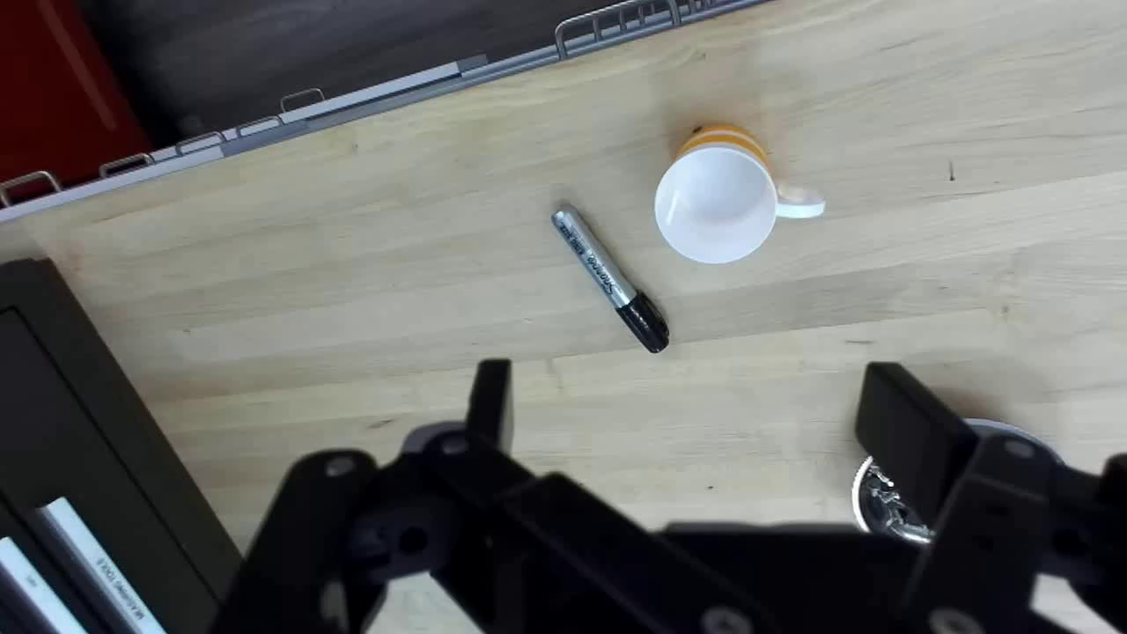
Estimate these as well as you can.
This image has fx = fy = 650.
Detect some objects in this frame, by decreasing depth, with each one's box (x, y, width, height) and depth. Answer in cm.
1. silver marker pen: [551, 203, 118, 150], 50.9 cm
2. white and orange mug: [655, 125, 170, 138], 39.4 cm

